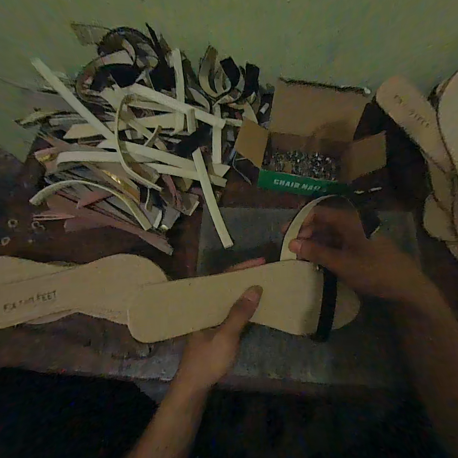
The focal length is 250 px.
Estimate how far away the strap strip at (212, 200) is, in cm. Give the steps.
Edges: (194, 151), (228, 248)
True size ≈ 14.1 cm
Apparent size = √((228 − 194)² + (248 − 151)²) = 103 px
Depth = focal length × true size ÷ apparent size = 250 × 14.1 ÷ 103 = 34.2 cm
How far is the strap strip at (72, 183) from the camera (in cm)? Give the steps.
Edges: (29, 199), (152, 227)
True size ≈ 17.2 cm
Apparent size = √((152 − 29)² + (227 − 199)²) = 126 px
Depth = focal length × true size ÷ apparent size = 250 × 17.2 ÷ 126 = 34.1 cm
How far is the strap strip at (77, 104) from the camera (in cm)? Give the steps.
Edges: (32, 59), (111, 140)
True size ≈ 15.0 cm
Apparent size = √((111 − 32)² + (140 − 59)²) = 113 px
Depth = focal length × true size ÷ apparent size = 250 × 15.0 ÷ 113 = 33.2 cm
